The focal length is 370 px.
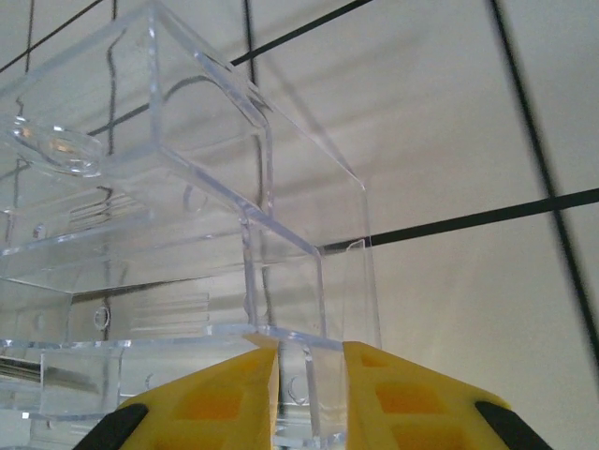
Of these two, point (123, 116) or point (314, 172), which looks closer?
point (314, 172)

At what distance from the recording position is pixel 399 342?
0.399 feet

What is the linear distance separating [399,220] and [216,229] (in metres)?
0.081

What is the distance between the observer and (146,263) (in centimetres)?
18.1

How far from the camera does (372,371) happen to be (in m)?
0.074

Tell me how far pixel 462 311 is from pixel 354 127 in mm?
77

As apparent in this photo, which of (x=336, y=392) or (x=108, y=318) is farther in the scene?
(x=108, y=318)

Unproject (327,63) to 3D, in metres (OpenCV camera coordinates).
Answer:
(0.012, -0.069, 0.154)

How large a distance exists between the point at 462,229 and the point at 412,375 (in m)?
0.063

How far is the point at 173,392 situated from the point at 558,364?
10.1 centimetres

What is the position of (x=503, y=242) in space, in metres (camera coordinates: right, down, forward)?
(0.063, 0.004, 0.113)

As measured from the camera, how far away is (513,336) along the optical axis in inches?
4.22

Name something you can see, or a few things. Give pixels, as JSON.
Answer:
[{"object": "clear plastic tray", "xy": [188, 226]}]

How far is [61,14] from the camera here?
0.269 m

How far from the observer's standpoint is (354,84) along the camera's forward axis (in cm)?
14.6

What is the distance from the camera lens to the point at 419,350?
0.388 feet

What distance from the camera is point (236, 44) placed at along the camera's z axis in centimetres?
18.0

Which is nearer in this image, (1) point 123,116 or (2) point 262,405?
(2) point 262,405
